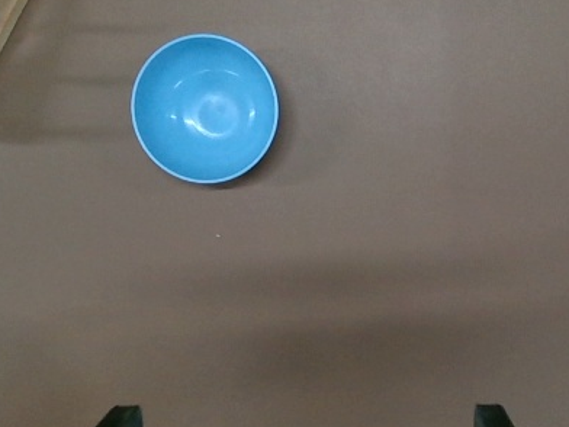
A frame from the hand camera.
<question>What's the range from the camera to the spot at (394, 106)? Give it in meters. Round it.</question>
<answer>around 0.55 meters</answer>
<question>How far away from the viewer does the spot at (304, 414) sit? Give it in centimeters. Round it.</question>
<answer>around 60 centimeters</answer>
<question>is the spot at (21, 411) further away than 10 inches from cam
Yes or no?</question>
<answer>yes</answer>
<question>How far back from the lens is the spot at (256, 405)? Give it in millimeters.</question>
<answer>around 606 millimeters</answer>
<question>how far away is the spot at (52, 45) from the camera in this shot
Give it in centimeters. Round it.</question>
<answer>around 58 centimeters</answer>
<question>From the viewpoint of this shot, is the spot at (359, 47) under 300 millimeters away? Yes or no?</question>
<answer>no</answer>
